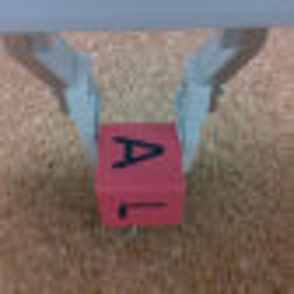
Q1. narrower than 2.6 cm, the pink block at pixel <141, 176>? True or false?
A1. false

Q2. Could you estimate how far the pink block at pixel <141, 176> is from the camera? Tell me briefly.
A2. That's 15.4 cm.

